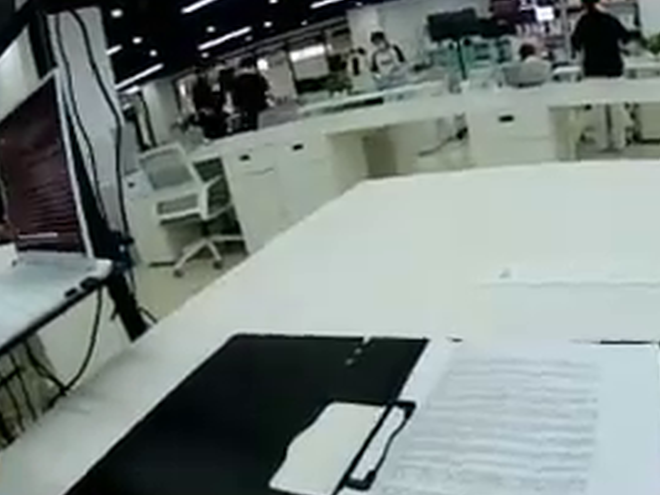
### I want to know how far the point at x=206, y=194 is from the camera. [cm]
The depth is 329.9 cm.

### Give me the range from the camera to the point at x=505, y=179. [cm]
100.2 cm or so.

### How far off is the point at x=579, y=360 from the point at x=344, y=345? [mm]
Looks like 243 mm.

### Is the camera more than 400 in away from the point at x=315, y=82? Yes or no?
No.

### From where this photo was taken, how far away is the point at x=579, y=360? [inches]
Roughly 15.0 in.

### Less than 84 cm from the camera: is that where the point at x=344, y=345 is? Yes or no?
Yes.

